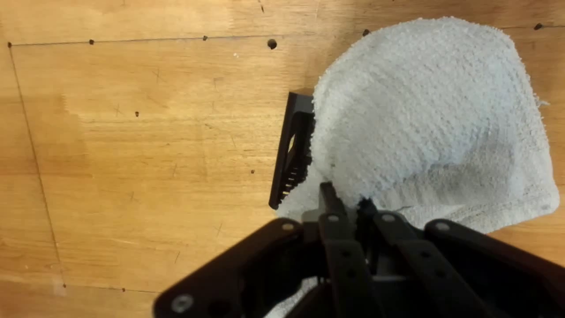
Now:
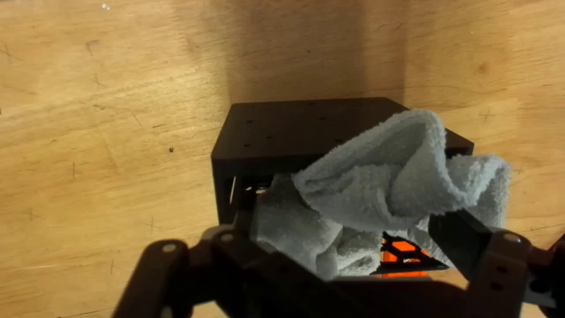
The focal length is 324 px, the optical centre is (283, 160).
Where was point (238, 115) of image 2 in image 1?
hidden
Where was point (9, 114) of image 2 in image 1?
[143, 118]
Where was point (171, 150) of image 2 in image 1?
[252, 171]
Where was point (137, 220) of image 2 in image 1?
[209, 222]
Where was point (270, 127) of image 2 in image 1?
hidden
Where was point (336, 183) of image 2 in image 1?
hidden
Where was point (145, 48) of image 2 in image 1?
[256, 89]
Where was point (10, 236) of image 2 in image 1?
[111, 210]
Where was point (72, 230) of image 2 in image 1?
[157, 217]
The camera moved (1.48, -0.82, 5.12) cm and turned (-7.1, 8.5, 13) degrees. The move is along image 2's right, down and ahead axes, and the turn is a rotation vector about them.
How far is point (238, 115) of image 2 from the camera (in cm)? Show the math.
Same point in image 1: hidden, so can't triangulate
Estimated depth ≈ 23.9 cm
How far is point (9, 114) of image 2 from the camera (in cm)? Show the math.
Same point in image 1: (143, 118)
Lens distortion: small
With the camera's turn undone = (143, 118) rotated by (7.1, -8.5, -13) degrees = (67, 113)
Shift in x = 67 - 9 = 58 px
Pixels from centre = 67 - 283 = -216 px
Depth = (focal length * move right - pixels from centre * move ahead) / shift = (324 * 1.48 - (-216) * 5.12) / 58 = (479.52 - (-1105.92)) / 58 = 1585.44 / 58 = 27.3 cm
